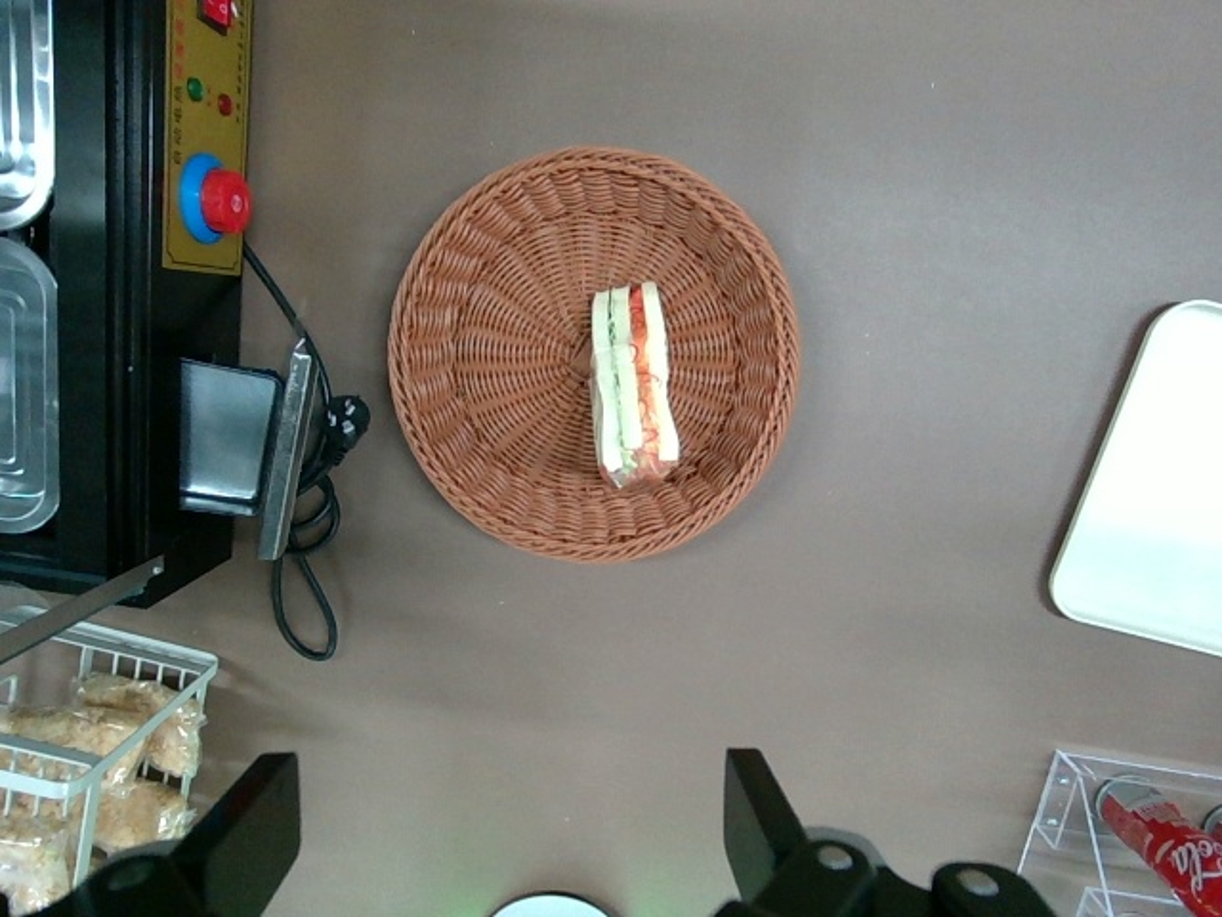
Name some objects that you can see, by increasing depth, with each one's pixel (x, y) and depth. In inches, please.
black machine: [140, 222]; 17.1 in
clear plastic container: [29, 402]; 18.0 in
wrapped sandwich: [636, 434]; 18.5 in
white wire basket: [60, 780]; 21.5 in
round wicker basket: [489, 329]; 22.0 in
bagged bread: [96, 730]; 23.0 in
white tray: [1140, 554]; 23.4 in
red soda can: [1148, 822]; 23.6 in
bagged bread: [149, 810]; 23.7 in
bagged bread: [174, 749]; 23.8 in
clear plastic bin: [1072, 856]; 25.8 in

